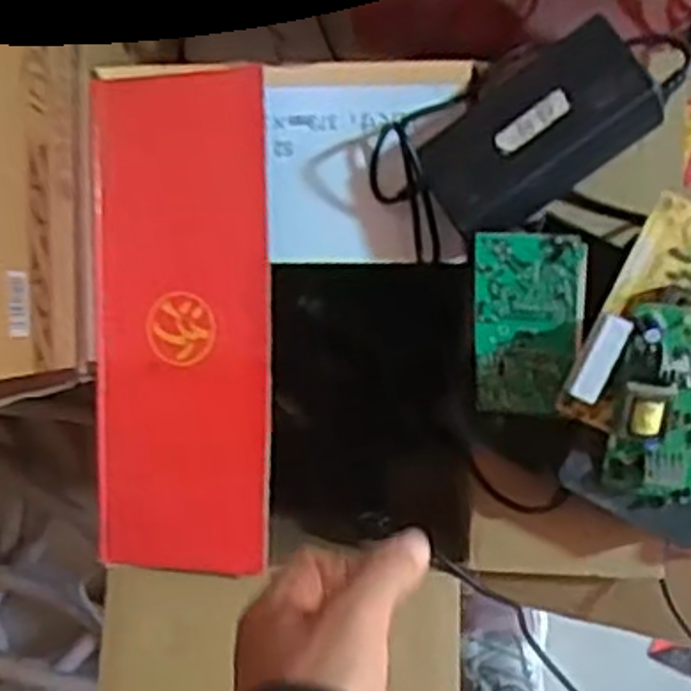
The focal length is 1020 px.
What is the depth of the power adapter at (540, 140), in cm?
67.2
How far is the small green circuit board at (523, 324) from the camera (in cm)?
67.1
